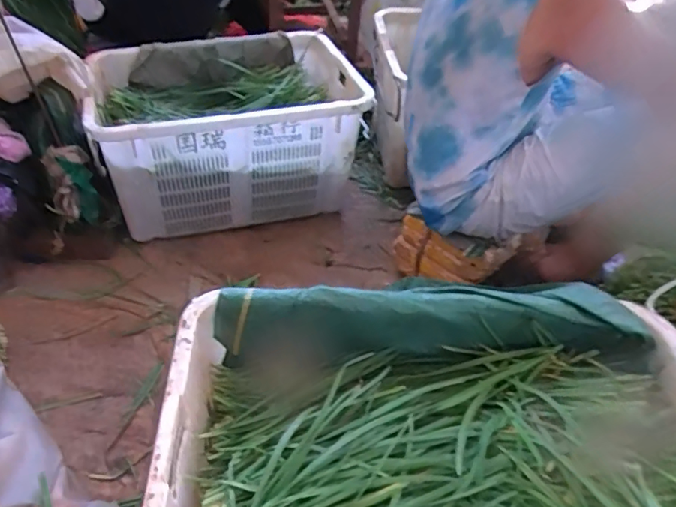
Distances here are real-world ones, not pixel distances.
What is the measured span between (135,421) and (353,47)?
5.240 feet

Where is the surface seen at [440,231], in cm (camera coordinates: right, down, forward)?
(20.4, -4.4, 108.0)

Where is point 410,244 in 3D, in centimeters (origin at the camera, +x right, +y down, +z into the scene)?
(15.9, -2.0, 120.2)

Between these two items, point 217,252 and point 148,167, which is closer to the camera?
point 148,167

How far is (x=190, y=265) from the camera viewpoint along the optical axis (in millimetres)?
1222

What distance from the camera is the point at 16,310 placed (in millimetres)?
1039

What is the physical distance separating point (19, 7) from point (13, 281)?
91.0 cm

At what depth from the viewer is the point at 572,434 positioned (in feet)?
2.235

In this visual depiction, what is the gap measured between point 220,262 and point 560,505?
88.0 centimetres

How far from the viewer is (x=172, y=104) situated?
1326 millimetres

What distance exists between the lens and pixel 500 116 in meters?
0.946

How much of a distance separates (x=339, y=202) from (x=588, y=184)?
60.6 centimetres

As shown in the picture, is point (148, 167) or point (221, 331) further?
point (148, 167)

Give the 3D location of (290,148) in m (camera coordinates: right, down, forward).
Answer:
(-0.117, -0.250, 1.209)

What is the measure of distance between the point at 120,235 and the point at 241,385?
640mm

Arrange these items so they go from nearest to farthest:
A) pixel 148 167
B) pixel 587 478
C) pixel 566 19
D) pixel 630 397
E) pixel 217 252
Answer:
pixel 587 478 → pixel 630 397 → pixel 566 19 → pixel 148 167 → pixel 217 252

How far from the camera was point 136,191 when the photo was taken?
1.143 meters

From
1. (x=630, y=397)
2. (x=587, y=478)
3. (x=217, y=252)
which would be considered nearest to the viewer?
(x=587, y=478)

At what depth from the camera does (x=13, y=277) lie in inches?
43.76

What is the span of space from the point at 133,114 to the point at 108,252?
35.4 cm

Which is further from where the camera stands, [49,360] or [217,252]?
[217,252]

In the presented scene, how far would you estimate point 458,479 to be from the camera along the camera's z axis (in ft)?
2.073

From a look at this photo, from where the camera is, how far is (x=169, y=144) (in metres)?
1.070
